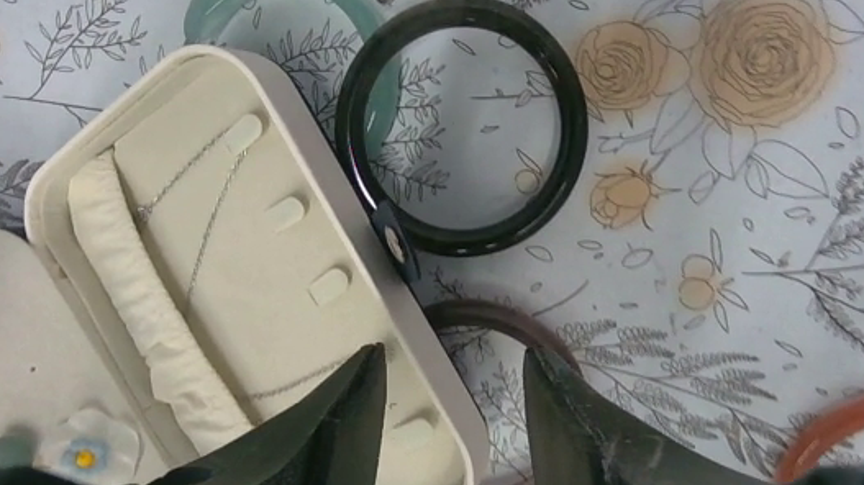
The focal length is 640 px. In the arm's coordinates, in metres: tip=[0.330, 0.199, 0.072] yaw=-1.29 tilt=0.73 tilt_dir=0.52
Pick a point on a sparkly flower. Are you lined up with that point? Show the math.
Sparkly flower: pixel (94, 451)
Going straight down, the gripper lands at: (497, 304)
Error right in the image ≈ -0.126 m
Error up in the image ≈ -0.046 m
Image right, in the arm's axes = (cos(yaw), sin(yaw)) = (cos(-1.29), sin(-1.29)) = (0.277, -0.961)
Image up, in the arm's axes = (-sin(yaw), cos(yaw)) = (0.961, 0.277)
Move = error right × image right + error up × image up = -0.126 × (0.277, -0.961) + (-0.046) × (0.961, 0.277) = (-0.079, 0.108) m
Goal = tip + move = (0.330, 0.199) + (-0.079, 0.108) = (0.251, 0.307) m
Distance to move = √((-0.079)² + 0.108²) = 0.134 m
Lined up (within 0.02 m)? 0.134 ≥ 0.02, so no
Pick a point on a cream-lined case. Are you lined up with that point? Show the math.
Cream-lined case: pixel (217, 271)
Going straight down, the gripper lands at: (497, 304)
Error right in the image ≈ -0.087 m
Error up in the image ≈ 0.012 m
Image right, in the arm's axes = (cos(yaw), sin(yaw)) = (cos(-1.29), sin(-1.29)) = (0.277, -0.961)
Image up, in the arm's axes = (-sin(yaw), cos(yaw)) = (0.961, 0.277)
Move = error right × image right + error up × image up = -0.087 × (0.277, -0.961) + 0.012 × (0.961, 0.277) = (-0.013, 0.087) m
Goal = tip + move = (0.330, 0.199) + (-0.013, 0.087) = (0.317, 0.286) m
Distance to move = √((-0.013)² + 0.087²) = 0.088 m
Lined up (within 0.02 m)? 0.088 ≥ 0.02, so no
